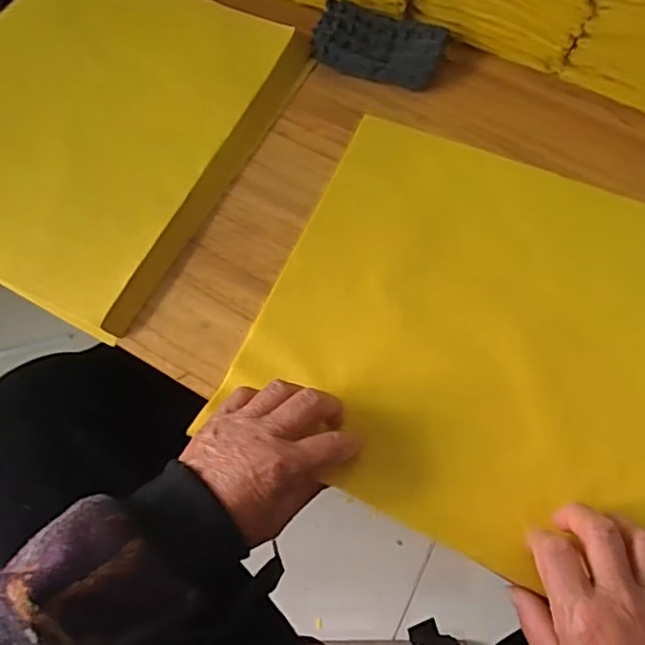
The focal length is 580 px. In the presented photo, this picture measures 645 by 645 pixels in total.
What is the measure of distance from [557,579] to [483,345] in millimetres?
161

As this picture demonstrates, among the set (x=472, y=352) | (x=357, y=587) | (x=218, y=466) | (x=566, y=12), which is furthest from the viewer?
(x=357, y=587)

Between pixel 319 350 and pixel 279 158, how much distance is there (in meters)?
0.172

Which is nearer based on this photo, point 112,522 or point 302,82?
point 112,522

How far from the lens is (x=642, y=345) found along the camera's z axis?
0.389m

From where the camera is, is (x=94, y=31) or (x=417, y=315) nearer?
(x=417, y=315)

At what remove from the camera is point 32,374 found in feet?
1.604

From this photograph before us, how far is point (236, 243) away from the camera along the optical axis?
46.4 cm

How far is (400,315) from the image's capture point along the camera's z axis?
0.419m

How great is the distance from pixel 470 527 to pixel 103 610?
0.697 feet

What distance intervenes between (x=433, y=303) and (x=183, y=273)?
7.53 inches

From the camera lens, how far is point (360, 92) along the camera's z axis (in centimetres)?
50.5

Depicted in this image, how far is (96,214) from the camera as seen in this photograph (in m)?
0.462

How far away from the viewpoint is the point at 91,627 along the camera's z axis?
0.914 ft

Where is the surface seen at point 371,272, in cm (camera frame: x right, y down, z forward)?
(3.8, -3.7, 43.4)

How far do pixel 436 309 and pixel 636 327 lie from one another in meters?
0.142

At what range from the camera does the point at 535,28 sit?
0.459 metres

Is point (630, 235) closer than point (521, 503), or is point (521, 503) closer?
point (521, 503)

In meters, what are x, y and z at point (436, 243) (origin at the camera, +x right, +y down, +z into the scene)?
(0.087, -0.059, 0.436)

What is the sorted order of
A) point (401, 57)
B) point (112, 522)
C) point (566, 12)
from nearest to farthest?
1. point (112, 522)
2. point (566, 12)
3. point (401, 57)

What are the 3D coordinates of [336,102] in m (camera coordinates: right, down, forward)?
(0.014, -0.185, 0.505)

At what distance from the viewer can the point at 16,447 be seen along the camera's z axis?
432mm

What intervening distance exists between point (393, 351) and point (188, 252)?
17.9cm
